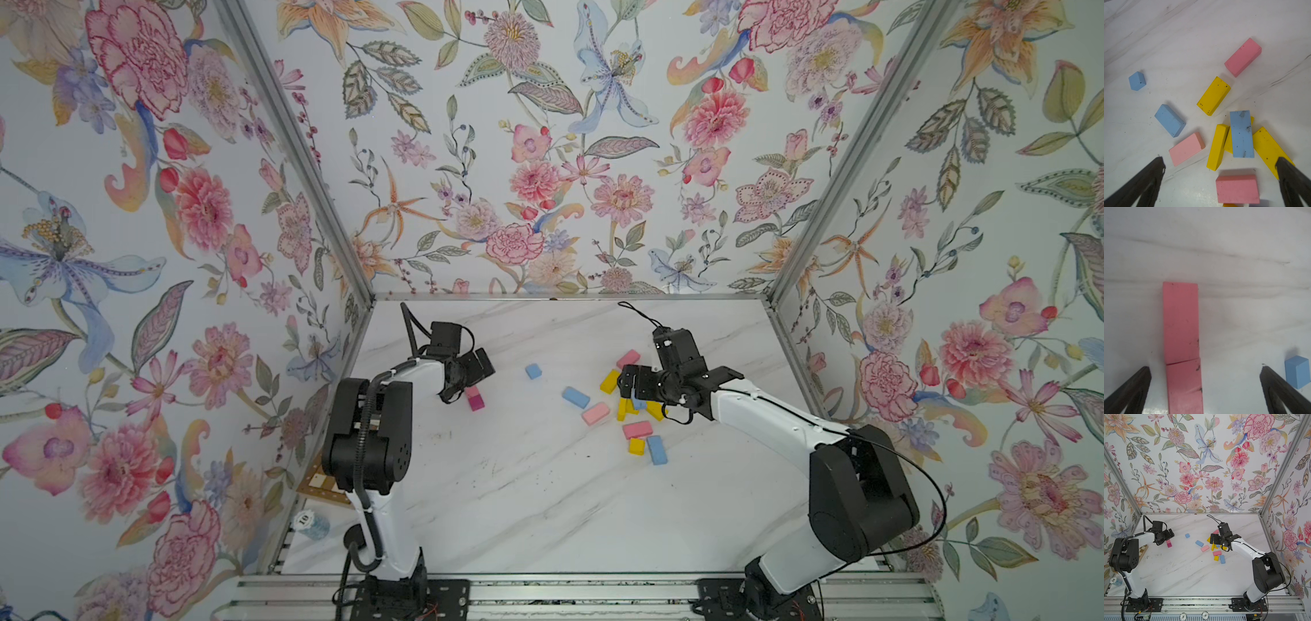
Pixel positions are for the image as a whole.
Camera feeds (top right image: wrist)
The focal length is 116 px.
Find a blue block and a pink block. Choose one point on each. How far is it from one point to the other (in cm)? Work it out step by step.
Blue block: pixel (1242, 134), depth ~ 16.3 cm
Pink block: pixel (1237, 188), depth ~ 16.8 cm
Offset across the image ~ 7.5 cm
Depth offset = 16.8 - 16.3 = 0.5 cm
Total distance = sqrt(offset across the image**2 + depth offset**2) = sqrt(7.5**2 + 0.5**2) = 7.5 cm
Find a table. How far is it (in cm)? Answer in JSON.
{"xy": [1308, 26], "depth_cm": 19.0}
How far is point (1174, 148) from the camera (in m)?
0.206
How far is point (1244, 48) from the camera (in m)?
0.198
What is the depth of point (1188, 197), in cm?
20.1
